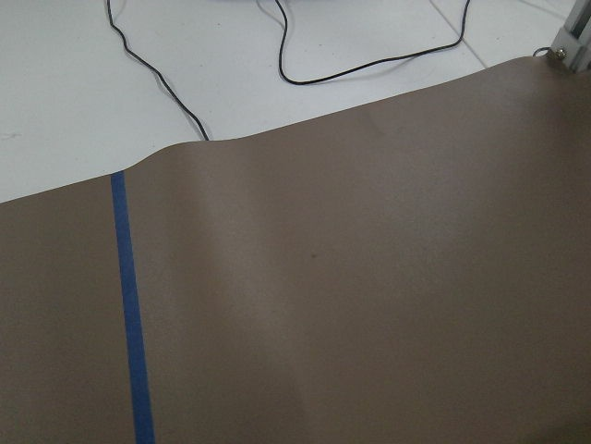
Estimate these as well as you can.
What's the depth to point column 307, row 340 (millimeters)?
The camera is 251 millimeters from point column 307, row 340.

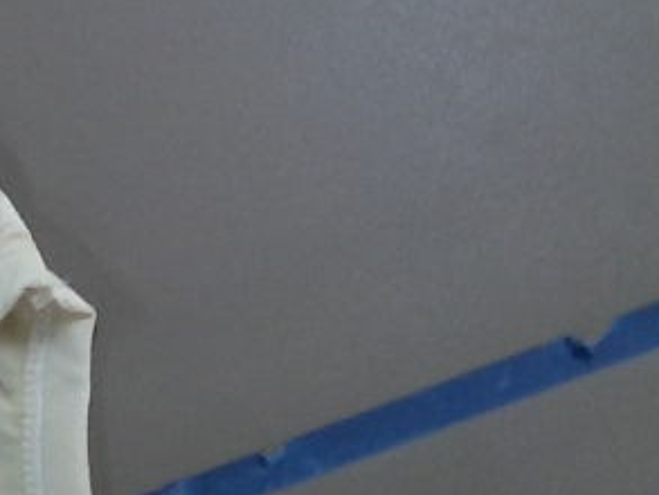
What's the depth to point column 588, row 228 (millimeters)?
The camera is 254 millimeters from point column 588, row 228.

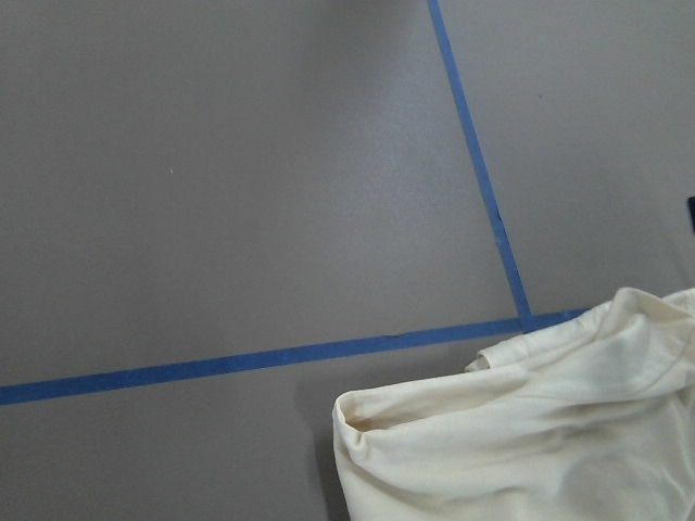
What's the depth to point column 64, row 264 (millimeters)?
The camera is 300 millimeters from point column 64, row 264.

